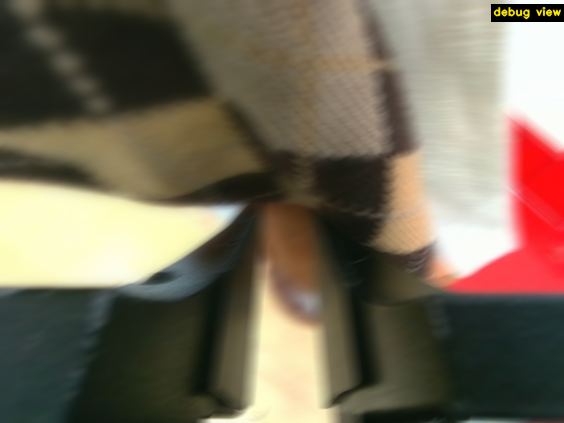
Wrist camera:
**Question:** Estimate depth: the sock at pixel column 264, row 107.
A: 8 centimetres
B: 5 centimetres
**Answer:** A

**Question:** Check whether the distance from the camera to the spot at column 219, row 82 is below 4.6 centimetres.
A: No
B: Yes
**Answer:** A

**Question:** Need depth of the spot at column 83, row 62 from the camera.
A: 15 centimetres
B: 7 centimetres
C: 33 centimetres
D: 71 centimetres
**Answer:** B

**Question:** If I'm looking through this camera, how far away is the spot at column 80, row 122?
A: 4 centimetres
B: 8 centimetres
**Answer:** B

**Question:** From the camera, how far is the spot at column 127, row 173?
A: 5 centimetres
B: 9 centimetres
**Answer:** B

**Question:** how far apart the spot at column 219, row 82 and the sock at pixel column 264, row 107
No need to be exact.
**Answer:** 1 centimetre

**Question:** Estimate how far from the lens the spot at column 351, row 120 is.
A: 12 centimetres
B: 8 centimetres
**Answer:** B

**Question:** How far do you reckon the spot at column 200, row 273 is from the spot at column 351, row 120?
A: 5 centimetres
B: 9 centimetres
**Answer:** A

